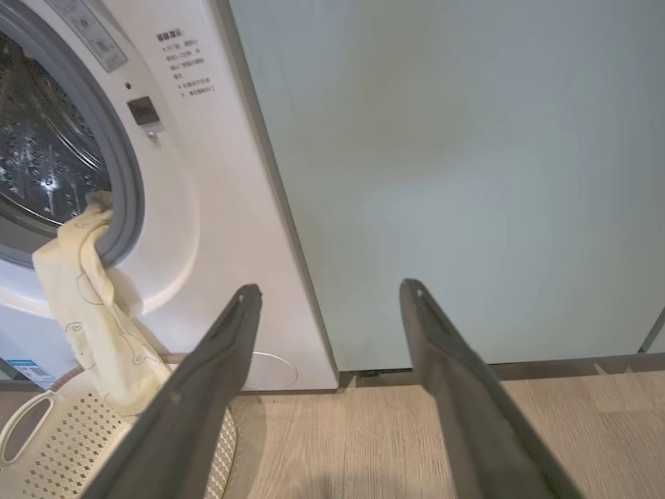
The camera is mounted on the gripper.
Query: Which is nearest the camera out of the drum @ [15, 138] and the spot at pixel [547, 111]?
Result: the spot at pixel [547, 111]
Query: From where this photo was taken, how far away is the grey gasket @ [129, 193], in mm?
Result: 355 millimeters
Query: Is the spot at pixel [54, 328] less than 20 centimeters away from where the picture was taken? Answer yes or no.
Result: no
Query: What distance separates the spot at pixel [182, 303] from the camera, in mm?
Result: 435 millimeters
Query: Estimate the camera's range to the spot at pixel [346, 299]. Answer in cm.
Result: 41.0 centimeters
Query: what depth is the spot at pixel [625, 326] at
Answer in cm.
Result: 41.5 centimeters
